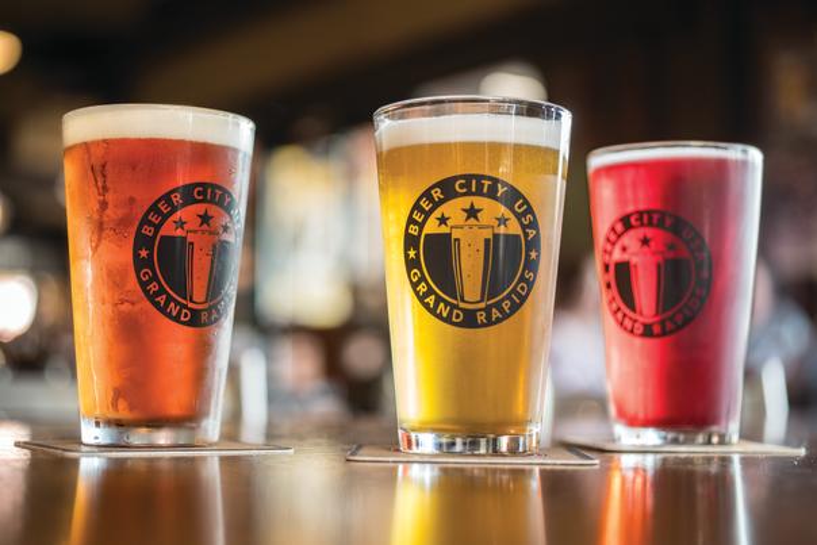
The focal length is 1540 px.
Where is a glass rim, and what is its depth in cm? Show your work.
Location: (471, 100)
Opposite edges: (375, 110), (570, 111)
Size in the image = √((570 − 375)² + (111 − 110)²) = 195 px
Real size ≈ 8.6 cm
Depth = focal length × real size ÷ size in the image = 1540 × 8.6 ÷ 195 = 67.9 cm
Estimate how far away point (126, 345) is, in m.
0.679
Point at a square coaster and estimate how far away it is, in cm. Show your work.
Location: (148, 451)
Opposite edges: (15, 445), (291, 451)
Size in the image = √((291 − 15)² + (451 − 445)²) = 276 px
Real size ≈ 11.9 cm
Depth = focal length × real size ÷ size in the image = 1540 × 11.9 ÷ 276 = 66.4 cm
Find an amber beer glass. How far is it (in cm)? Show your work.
Location: (470, 264)
Opposite edges: (467, 451), (472, 96)
Size in the image = √((472 − 467)² + (451 − 96)²) = 355 px
Real size ≈ 15.3 cm
Depth = focal length × real size ÷ size in the image = 1540 × 15.3 ÷ 355 = 66.4 cm
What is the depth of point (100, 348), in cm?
68.2
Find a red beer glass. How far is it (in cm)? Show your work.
Location: (677, 283)
Opposite edges: (674, 142), (677, 442)
Size in the image = √((677 − 674)² + (442 − 142)²) = 300 px
Real size ≈ 14.7 cm
Depth = focal length × real size ÷ size in the image = 1540 × 14.7 ÷ 300 = 75.5 cm
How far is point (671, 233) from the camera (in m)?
0.754
